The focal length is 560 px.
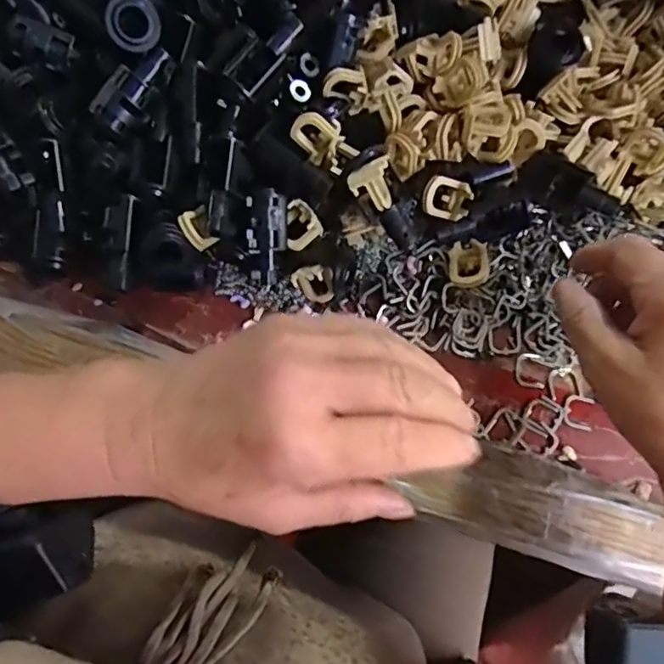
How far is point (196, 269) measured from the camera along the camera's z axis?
31.1 cm

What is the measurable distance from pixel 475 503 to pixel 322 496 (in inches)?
5.05

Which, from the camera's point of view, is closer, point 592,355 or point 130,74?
point 592,355

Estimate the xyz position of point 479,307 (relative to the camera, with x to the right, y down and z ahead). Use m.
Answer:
(0.086, -0.014, 0.325)

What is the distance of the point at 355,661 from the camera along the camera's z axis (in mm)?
297

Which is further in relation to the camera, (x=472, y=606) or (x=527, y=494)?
(x=472, y=606)

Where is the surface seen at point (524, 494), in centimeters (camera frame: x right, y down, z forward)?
(10.4, 8.8, 29.9)

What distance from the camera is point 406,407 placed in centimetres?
18.5

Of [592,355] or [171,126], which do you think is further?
[171,126]

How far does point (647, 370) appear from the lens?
0.22 meters

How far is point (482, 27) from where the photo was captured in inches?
12.04

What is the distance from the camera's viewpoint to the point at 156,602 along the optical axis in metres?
0.27

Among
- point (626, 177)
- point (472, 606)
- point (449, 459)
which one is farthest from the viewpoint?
point (472, 606)

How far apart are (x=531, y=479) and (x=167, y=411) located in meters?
0.20

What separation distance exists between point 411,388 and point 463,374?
144 millimetres

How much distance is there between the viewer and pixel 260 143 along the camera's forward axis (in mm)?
300

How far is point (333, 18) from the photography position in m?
0.30

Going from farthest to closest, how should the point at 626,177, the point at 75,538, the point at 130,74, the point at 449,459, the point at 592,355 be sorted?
the point at 626,177 → the point at 130,74 → the point at 592,355 → the point at 75,538 → the point at 449,459

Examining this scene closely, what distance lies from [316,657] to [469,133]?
28.8 centimetres

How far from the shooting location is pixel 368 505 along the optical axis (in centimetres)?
20.4

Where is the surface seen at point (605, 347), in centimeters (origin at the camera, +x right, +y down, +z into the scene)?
(11.6, 0.7, 23.6)

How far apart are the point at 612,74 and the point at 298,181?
8.12 inches

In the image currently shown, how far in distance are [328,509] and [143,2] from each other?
0.28 meters
